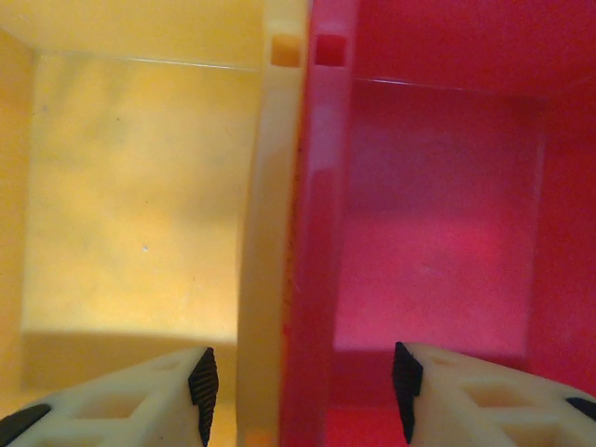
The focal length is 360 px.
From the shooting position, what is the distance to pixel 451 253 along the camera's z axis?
158mm

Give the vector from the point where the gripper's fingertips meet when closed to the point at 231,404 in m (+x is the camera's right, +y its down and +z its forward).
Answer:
(-0.031, 0.042, 0.061)

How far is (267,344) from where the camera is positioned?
0.278 feet

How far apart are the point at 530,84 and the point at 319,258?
0.13m

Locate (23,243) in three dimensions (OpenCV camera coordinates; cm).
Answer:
(-11.3, 0.8, 14.7)

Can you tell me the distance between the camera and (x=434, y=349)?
0.09m

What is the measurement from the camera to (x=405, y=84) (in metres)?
0.15

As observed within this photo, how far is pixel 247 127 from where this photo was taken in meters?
0.15

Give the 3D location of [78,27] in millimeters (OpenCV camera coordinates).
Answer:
(-79, -69, 127)

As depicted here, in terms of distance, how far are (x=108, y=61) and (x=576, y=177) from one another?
0.645ft

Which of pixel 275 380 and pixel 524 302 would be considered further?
pixel 524 302

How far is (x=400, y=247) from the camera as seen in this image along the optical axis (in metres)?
0.16

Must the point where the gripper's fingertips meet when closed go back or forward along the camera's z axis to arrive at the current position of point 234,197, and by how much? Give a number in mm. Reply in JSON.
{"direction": "forward", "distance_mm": 59}

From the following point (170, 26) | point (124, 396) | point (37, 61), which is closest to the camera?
point (124, 396)

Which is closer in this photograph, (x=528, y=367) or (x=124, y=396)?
(x=124, y=396)

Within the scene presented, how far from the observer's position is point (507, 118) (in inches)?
6.20

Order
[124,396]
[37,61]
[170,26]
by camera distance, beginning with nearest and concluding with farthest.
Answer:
1. [124,396]
2. [170,26]
3. [37,61]

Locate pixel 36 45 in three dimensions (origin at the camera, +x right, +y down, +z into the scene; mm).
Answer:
(-105, -70, 142)

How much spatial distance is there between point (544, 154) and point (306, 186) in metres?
0.13

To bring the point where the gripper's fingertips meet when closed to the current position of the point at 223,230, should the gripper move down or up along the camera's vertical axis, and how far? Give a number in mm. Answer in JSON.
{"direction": "up", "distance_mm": 33}

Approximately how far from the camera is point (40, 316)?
15.0 centimetres

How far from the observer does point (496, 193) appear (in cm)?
15.8

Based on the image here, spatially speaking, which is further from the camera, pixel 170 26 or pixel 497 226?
pixel 497 226

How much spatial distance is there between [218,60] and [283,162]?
0.09 m

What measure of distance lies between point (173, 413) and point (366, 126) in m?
0.13

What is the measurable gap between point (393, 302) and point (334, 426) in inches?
2.34

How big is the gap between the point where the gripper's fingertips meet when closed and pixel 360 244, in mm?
72
